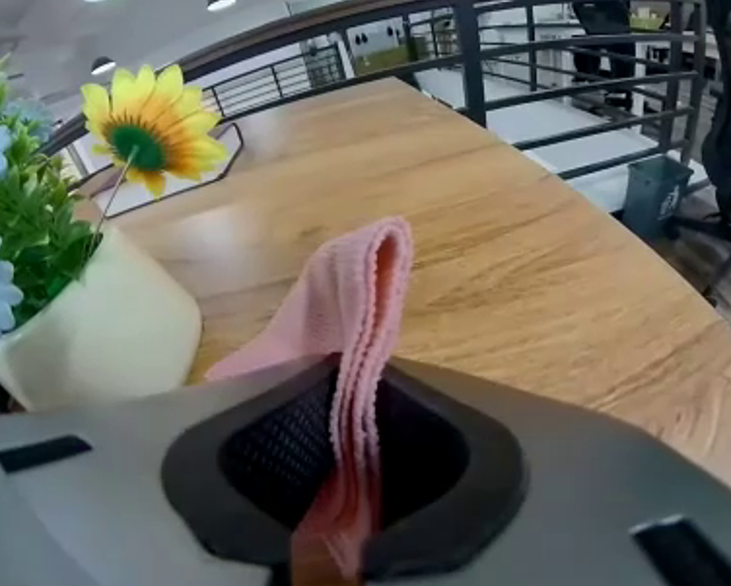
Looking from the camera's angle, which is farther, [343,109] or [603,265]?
[343,109]

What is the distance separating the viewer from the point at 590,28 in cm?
125.5

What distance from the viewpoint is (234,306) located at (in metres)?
0.180

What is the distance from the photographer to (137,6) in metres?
2.669

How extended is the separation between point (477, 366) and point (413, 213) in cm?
12.1

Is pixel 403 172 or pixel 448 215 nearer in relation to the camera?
pixel 448 215

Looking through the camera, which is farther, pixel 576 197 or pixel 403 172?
pixel 403 172

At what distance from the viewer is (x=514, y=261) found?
15.4 cm

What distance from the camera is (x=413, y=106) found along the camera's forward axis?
40.0 cm

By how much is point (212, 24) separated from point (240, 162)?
6.363 meters

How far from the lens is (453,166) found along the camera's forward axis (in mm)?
238

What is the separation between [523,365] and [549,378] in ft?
0.038

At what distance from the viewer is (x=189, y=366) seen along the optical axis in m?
0.149

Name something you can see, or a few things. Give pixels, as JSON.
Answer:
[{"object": "pink cloth", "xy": [352, 310]}, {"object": "dark railing", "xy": [512, 37]}]

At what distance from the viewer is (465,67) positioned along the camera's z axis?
0.706 metres

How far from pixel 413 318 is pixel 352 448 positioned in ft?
0.221

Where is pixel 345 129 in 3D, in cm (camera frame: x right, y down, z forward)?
(-2.9, -23.6, 38.2)

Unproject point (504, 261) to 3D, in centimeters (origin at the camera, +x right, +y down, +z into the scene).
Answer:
(7.7, -1.5, 15.6)
